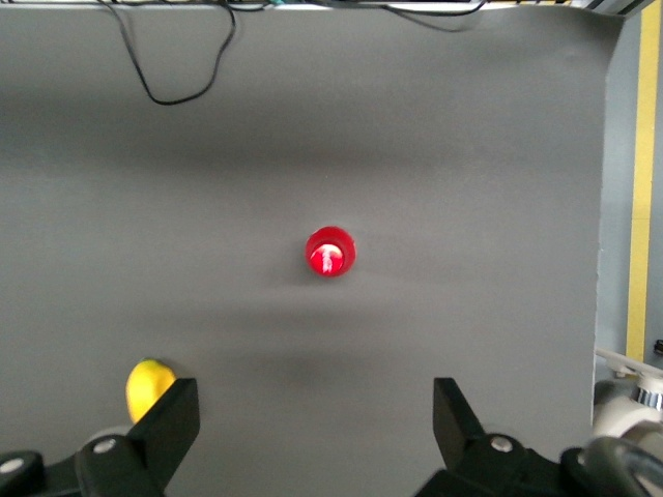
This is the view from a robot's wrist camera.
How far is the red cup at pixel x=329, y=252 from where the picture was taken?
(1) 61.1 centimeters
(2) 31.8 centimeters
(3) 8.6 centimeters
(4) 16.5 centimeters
2
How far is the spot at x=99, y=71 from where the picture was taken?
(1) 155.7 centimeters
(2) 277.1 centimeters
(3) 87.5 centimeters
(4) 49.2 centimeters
4
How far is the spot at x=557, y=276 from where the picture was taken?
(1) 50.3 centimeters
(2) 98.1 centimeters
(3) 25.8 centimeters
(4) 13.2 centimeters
1
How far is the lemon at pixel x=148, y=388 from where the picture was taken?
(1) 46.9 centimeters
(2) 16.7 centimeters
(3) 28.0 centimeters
1
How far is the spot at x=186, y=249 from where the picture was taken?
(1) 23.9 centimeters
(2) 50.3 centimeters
2
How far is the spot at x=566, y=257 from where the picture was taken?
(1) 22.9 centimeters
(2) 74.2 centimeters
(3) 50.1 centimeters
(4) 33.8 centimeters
3
